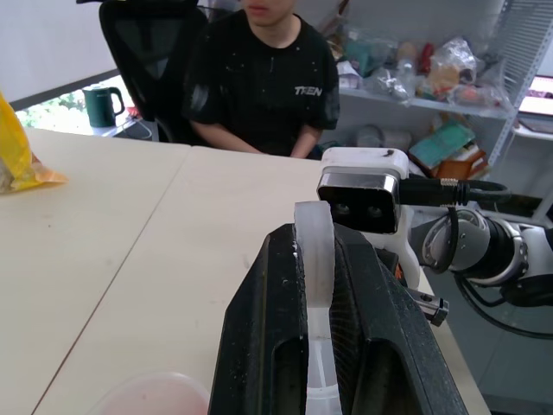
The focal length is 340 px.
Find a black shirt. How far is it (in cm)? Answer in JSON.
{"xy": [254, 88], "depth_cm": 97.0}
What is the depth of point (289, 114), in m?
1.021
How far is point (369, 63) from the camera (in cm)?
146.2
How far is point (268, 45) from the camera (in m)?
0.933
